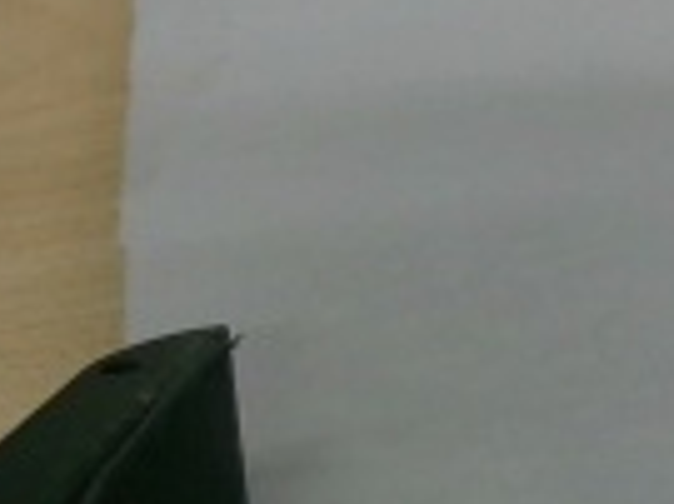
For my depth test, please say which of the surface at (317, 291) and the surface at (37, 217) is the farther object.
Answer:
the surface at (37, 217)
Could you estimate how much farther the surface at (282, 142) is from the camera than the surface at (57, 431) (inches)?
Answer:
Looks like 2.1 inches.
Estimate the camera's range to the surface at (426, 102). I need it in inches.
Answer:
Approximately 5.2 inches.
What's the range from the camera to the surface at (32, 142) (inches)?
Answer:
The surface at (32, 142) sits about 6.5 inches away.
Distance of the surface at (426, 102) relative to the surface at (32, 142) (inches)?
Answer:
Around 2.4 inches.
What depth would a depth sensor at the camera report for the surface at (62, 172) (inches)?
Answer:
Looks like 6.3 inches.
